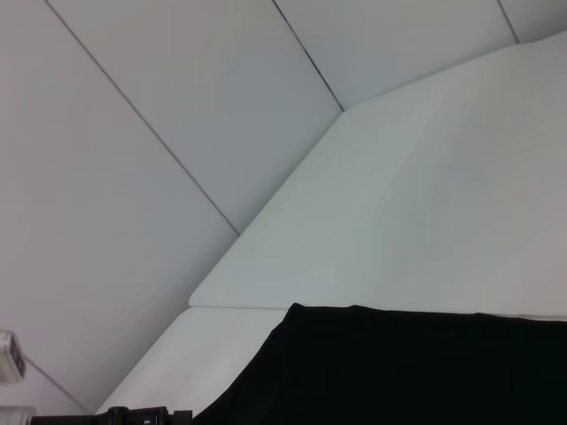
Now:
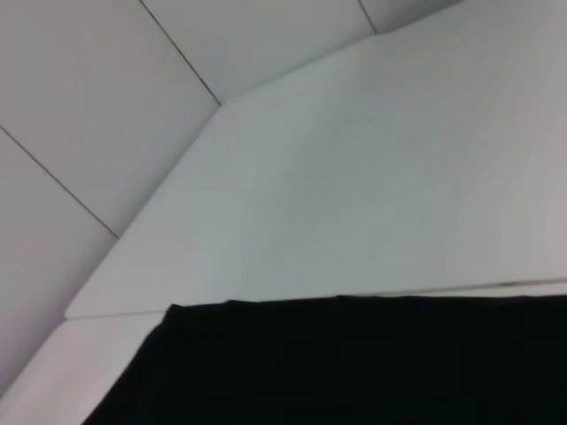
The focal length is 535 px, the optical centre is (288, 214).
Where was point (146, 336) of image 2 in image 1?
[272, 332]
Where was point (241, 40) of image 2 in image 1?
[371, 46]
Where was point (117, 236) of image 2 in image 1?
[238, 233]
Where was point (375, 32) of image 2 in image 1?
[516, 41]
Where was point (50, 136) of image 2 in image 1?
[188, 135]
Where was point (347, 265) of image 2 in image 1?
[486, 281]
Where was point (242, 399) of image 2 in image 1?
[370, 406]
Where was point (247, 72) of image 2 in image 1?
[374, 78]
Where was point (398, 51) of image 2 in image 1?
[543, 60]
